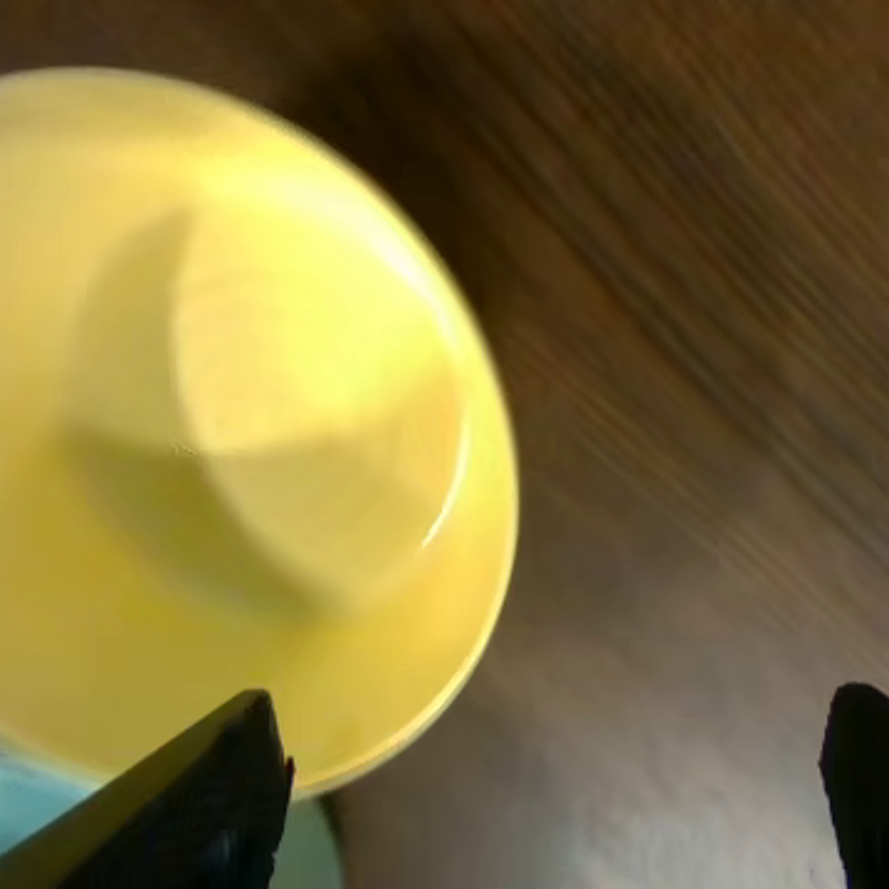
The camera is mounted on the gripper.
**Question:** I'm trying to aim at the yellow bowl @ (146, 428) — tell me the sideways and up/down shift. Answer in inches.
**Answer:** left by 3.5; up by 0.0

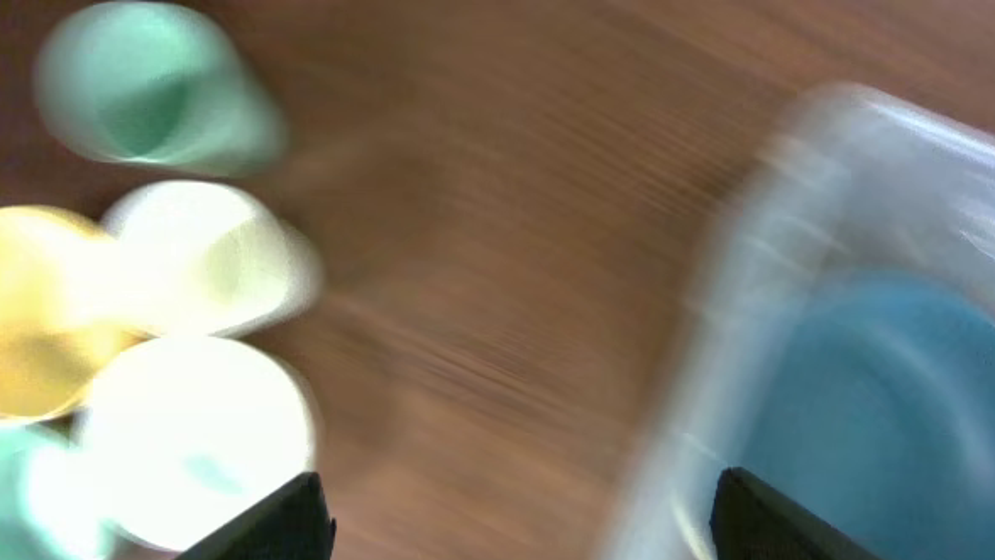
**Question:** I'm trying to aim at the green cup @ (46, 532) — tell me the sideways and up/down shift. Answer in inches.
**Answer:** left by 12.0; down by 8.3

